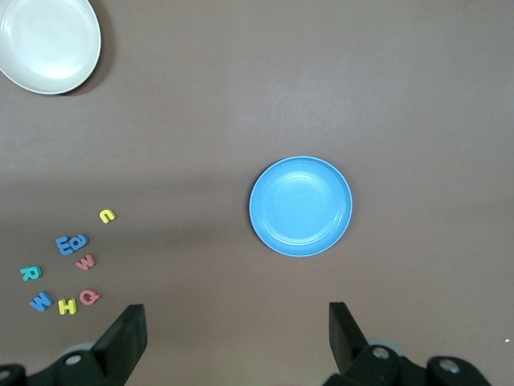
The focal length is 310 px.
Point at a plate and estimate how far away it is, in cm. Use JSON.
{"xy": [300, 199], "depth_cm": 61.3}
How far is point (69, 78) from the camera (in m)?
0.564
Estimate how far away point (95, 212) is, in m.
0.615
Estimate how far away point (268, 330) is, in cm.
66.6
